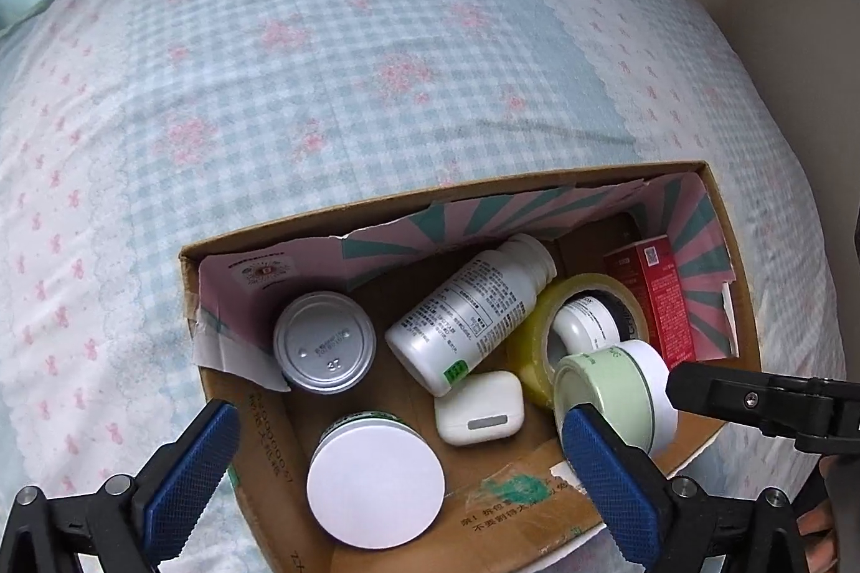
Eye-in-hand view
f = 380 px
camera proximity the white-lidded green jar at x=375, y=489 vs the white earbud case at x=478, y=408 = the white-lidded green jar
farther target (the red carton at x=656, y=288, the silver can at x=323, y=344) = the red carton
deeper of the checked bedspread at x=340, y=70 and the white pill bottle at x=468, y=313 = the checked bedspread
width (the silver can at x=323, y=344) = 5 cm
